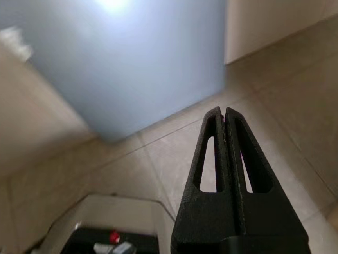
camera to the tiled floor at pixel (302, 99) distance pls The camera is 114.8 cm from the tiled floor at pixel (302, 99).
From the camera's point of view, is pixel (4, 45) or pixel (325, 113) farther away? That's pixel (325, 113).
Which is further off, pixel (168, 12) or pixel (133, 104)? It would be pixel (133, 104).
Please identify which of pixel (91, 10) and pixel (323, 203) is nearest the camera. Pixel (91, 10), it seems.
